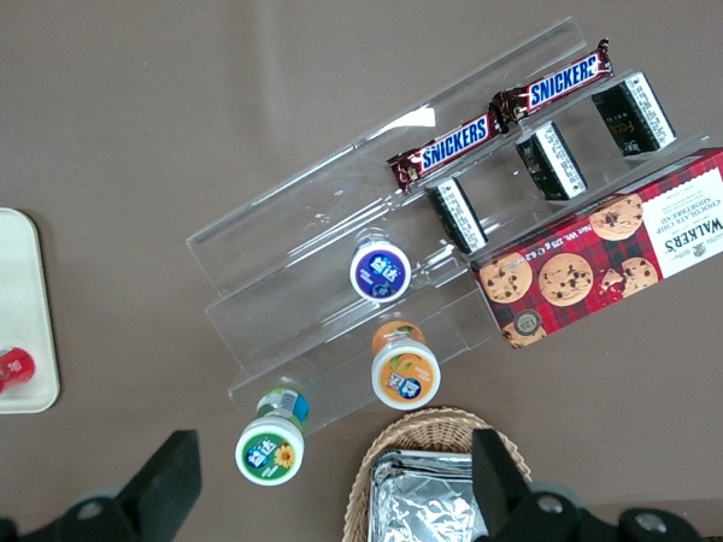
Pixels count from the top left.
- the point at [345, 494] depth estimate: 63.0 cm.
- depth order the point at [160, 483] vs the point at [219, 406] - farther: The point at [219, 406].
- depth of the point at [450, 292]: 48.5 cm.
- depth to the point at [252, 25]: 54.8 cm.
